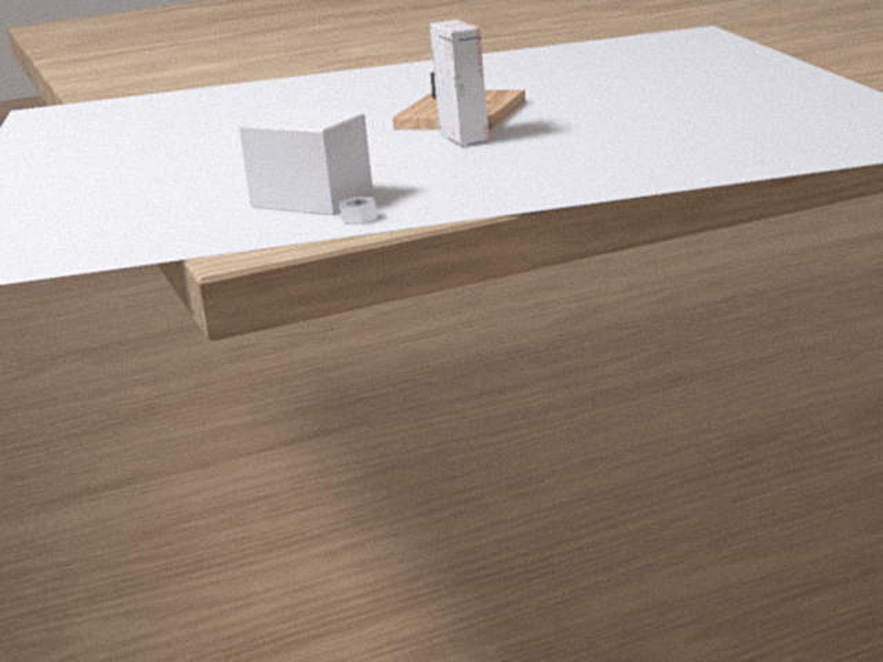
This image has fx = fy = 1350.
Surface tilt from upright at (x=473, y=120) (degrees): 0
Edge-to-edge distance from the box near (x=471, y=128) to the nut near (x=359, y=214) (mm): 120
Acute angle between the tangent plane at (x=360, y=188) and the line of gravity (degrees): 0
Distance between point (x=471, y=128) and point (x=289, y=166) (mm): 134
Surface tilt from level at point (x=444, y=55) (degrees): 90
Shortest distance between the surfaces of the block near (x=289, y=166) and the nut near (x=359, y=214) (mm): 7
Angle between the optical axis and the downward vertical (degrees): 68
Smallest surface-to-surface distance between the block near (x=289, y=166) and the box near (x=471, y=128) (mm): 90
